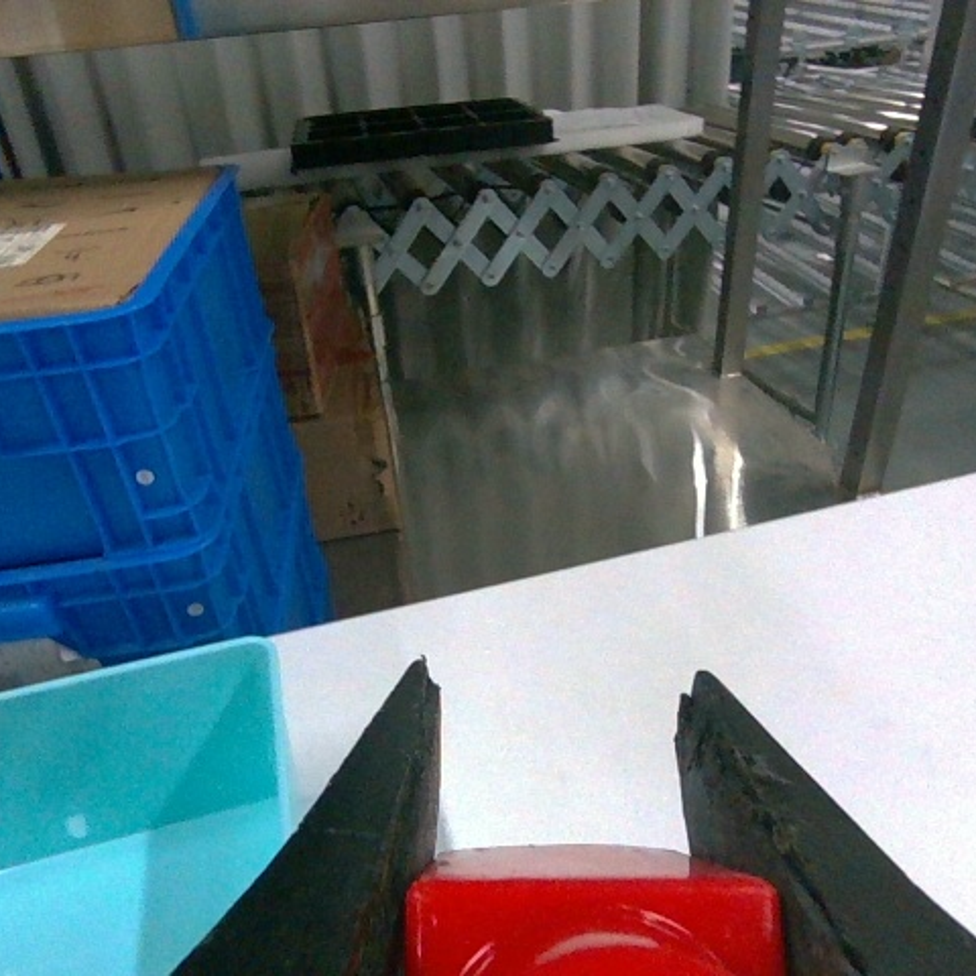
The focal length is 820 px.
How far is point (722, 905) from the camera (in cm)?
7.3
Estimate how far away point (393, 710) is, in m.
0.089
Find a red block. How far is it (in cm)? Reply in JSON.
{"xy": [499, 909], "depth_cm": 6.8}
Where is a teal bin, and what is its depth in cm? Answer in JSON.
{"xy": [74, 824], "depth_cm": 38.8}
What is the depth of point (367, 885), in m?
0.067
